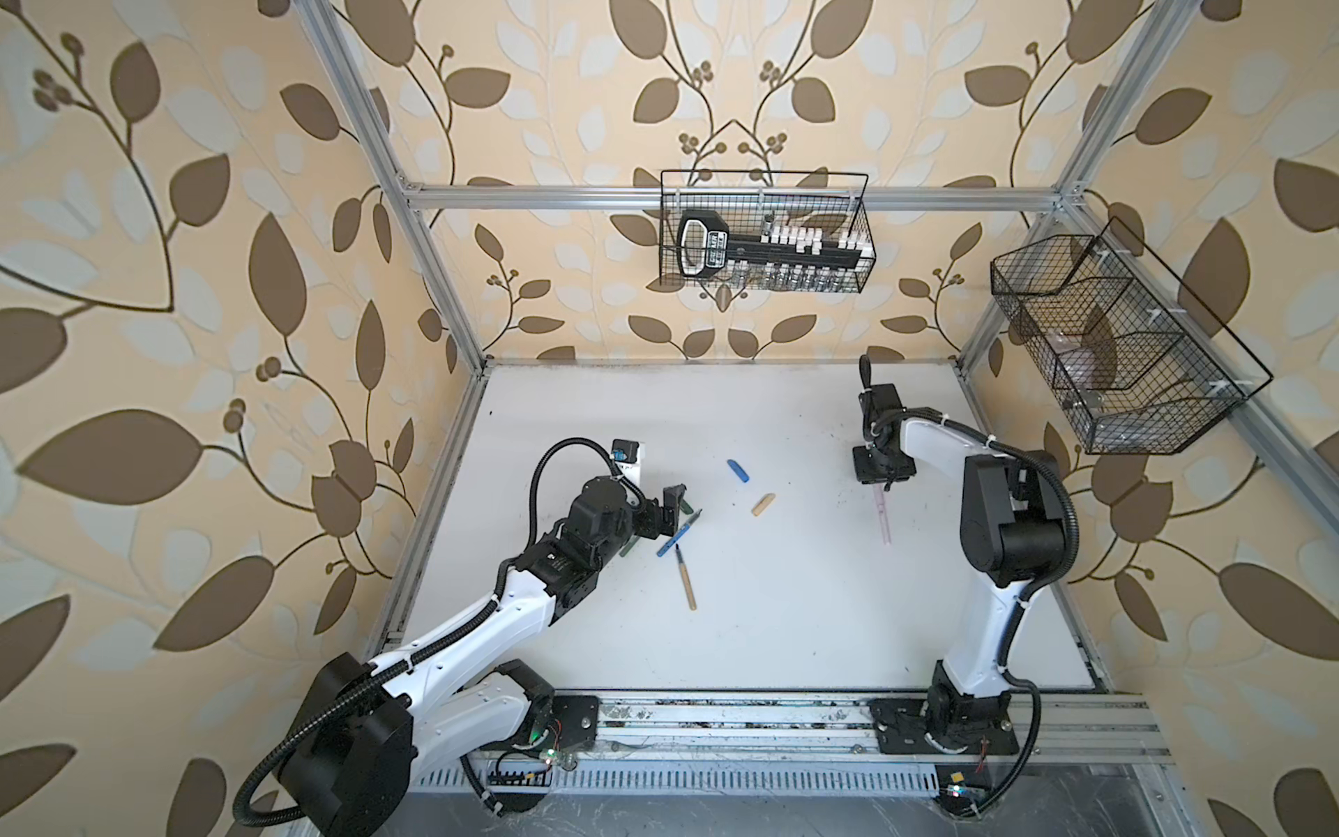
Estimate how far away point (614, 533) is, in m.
0.65
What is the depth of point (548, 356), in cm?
125.5
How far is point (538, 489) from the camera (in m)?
0.71
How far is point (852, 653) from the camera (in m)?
0.82
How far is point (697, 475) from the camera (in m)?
1.03
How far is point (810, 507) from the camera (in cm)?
96.5
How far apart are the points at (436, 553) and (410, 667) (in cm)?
54.6
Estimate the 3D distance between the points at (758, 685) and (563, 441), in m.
0.47
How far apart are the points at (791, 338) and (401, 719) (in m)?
1.02
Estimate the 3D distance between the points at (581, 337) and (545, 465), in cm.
54.3
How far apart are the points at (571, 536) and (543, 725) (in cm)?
27.2
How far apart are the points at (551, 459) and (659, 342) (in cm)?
55.8
